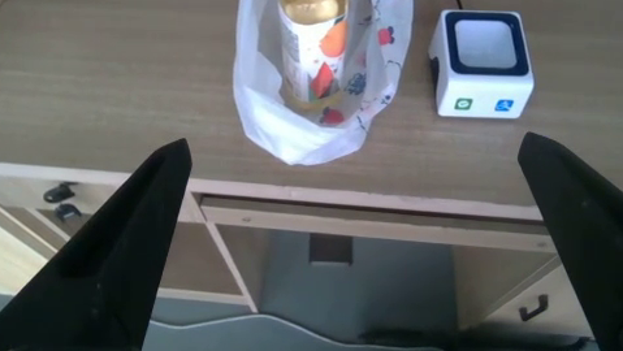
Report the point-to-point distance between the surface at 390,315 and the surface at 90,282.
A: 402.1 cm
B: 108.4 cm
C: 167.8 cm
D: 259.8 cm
B
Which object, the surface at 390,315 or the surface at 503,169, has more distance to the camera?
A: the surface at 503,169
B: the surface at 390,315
B
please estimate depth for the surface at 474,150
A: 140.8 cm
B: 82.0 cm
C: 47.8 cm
C
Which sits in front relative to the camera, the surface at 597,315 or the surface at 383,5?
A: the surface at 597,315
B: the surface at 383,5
A
